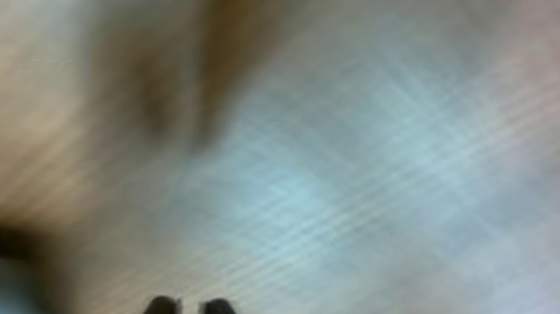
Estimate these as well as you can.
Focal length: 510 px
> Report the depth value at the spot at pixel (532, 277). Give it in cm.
roughly 14.1 centimetres
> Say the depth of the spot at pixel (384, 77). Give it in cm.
roughly 10.8 centimetres
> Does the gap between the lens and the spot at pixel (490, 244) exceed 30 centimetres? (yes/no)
no
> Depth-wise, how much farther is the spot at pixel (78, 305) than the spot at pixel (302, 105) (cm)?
roughly 2.7 centimetres
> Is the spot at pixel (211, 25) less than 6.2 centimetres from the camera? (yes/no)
no
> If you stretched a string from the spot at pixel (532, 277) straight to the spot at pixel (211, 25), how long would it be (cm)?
roughly 10.3 centimetres
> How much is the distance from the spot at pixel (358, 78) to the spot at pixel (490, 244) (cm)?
roughly 5.7 centimetres
